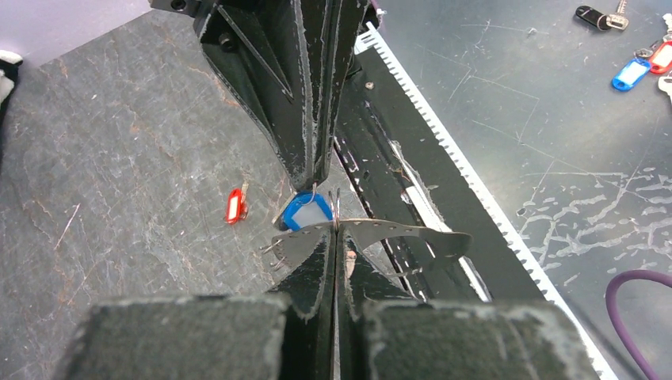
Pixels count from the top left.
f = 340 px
Determine whether pixel column 158, row 110 is located at a distance greater than 0.3 metres from the camera.
A. Yes
B. No
A
How far is pixel column 192, row 225 beyond pixel column 320, row 250 as seen from the camera?
A. 0.184 metres
B. 0.327 metres
C. 0.103 metres
B
Out of pixel column 194, row 214 and pixel column 331, row 238, which one is the farther away?
A. pixel column 331, row 238
B. pixel column 194, row 214
B
